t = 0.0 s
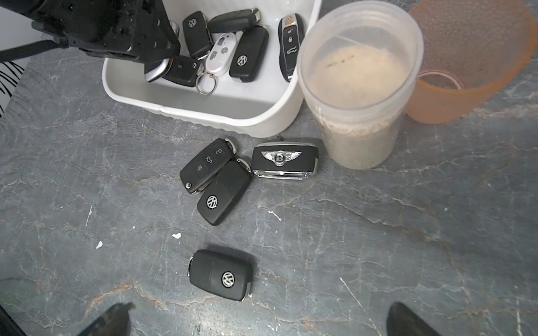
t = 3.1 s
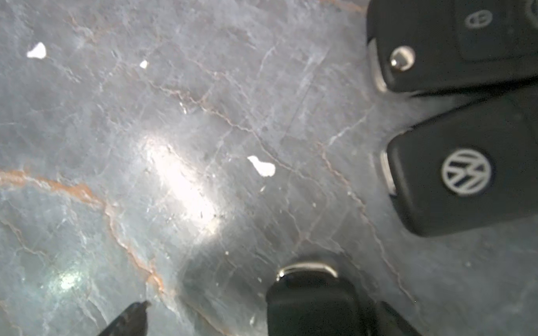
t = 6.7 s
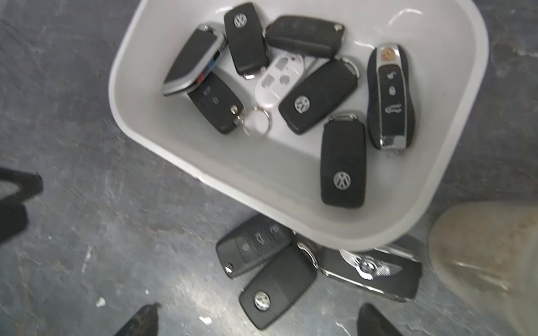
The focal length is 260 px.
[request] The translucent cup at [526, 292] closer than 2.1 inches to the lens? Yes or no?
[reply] No
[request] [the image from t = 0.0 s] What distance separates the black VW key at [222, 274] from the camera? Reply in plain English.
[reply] About 9.8 inches from the camera.
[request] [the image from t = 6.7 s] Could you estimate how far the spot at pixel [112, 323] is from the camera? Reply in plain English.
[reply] It's 10.2 inches away.
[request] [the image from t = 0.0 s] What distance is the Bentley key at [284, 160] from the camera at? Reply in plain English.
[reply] It's about 10.1 inches away.
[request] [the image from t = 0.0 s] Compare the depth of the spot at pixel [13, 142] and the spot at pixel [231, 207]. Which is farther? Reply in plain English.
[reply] The spot at pixel [13, 142] lies farther out.
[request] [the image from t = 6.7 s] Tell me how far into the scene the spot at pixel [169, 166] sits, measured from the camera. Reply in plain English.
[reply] Somewhere near 10.4 inches.
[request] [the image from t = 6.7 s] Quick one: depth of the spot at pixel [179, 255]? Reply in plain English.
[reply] About 9.8 inches.
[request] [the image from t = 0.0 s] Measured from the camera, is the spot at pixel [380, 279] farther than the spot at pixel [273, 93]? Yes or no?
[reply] No
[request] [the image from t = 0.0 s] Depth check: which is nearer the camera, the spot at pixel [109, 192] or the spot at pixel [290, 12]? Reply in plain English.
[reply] Should be the spot at pixel [290, 12].
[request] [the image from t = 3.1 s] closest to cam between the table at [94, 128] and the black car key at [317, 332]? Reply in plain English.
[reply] The black car key, by the look of it.
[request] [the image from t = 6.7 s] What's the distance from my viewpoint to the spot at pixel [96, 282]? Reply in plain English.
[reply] It's about 10.7 inches away.
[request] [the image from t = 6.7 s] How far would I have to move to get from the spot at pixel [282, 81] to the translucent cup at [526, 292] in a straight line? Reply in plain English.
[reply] ~7.6 inches
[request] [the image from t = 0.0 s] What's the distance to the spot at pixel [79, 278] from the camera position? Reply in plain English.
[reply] Looks like 12.9 inches.
